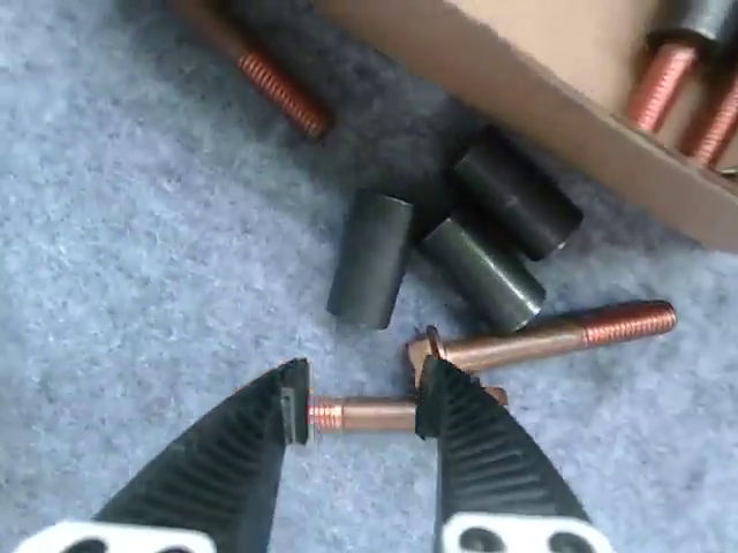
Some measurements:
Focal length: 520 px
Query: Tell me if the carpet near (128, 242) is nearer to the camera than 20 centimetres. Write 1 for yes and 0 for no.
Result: 1
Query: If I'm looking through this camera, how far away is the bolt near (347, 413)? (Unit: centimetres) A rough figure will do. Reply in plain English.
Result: The camera is 15 centimetres from the bolt near (347, 413).
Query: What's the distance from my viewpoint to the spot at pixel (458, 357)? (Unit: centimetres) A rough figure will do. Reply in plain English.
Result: 14 centimetres.
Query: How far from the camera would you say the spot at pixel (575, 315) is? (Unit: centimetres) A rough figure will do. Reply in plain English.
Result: The depth is 15 centimetres.
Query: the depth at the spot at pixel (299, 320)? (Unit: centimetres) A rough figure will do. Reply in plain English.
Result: The depth is 15 centimetres.
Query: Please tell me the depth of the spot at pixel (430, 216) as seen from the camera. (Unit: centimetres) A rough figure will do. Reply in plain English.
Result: Maybe 15 centimetres.
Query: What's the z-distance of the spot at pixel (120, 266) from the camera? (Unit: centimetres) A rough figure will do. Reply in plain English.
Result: About 15 centimetres from the camera.
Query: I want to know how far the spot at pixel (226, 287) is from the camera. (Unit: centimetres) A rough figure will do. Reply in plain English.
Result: Roughly 15 centimetres.
